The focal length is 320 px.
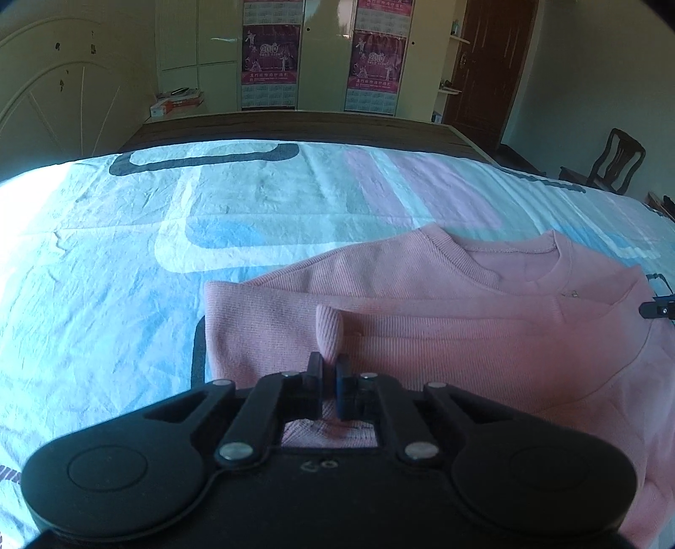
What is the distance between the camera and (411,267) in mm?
237

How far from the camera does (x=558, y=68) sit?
1.874 meters

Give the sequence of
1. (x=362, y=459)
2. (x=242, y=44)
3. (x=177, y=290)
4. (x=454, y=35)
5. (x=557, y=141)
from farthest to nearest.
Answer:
(x=557, y=141) > (x=454, y=35) > (x=242, y=44) > (x=177, y=290) > (x=362, y=459)

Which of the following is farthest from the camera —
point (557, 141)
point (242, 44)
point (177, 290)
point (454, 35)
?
point (557, 141)

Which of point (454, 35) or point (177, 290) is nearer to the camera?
point (177, 290)

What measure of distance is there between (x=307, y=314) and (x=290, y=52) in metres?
2.231

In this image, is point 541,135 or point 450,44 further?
point 541,135

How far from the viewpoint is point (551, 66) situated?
1.950m

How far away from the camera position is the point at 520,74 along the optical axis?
7.577 ft

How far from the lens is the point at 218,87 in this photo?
1.792m

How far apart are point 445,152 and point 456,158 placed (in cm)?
116.4

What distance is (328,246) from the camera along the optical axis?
0.251 meters

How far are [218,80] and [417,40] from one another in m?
1.471

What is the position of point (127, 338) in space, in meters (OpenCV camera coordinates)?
(-0.133, 0.034, 0.173)

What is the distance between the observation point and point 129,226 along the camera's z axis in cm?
24.4

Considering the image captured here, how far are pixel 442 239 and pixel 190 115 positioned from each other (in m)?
2.039

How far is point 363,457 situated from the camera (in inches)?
2.32

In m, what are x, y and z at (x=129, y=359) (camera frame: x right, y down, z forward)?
(-0.126, 0.045, 0.164)

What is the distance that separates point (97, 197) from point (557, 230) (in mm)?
554

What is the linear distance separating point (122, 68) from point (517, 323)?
6.183 feet

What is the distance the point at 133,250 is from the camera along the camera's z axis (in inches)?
8.87

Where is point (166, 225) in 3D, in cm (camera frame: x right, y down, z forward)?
(-14.5, -5.4, 24.8)

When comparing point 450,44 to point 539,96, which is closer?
point 450,44
